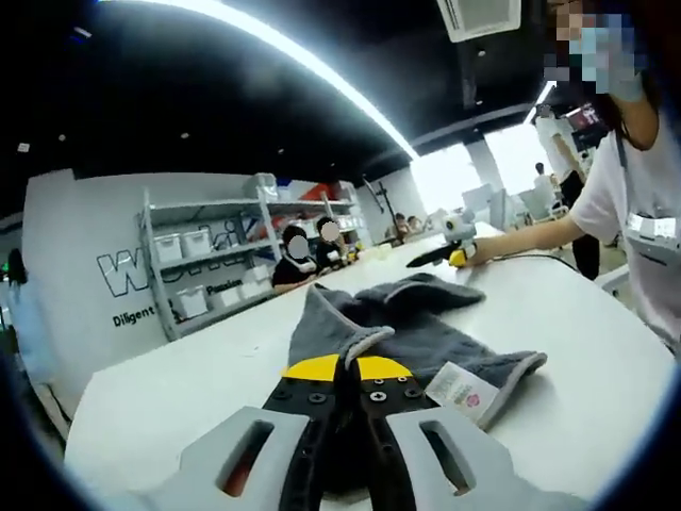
Work out which of the surface at x=242, y=424 and the surface at x=514, y=121 is closer to the camera. Format: JSON
Answer: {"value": "surface at x=242, y=424"}
Let me know the depth of the surface at x=457, y=319. Use m. Format: JSON
Answer: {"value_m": 0.28}
How much more remote from the camera is the surface at x=299, y=252 than the surface at x=333, y=376 in m? Format: JSON
Answer: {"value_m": 1.80}
Need depth of the surface at x=386, y=85 from the camera. Use m. Format: JSON
Answer: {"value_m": 2.53}
In this picture, how far from the camera is the surface at x=330, y=106 in m? Format: JSON
Answer: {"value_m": 2.59}
How far do you reckon the surface at x=330, y=106 is from the surface at x=333, y=376 in m? Format: JSON
Answer: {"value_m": 3.25}
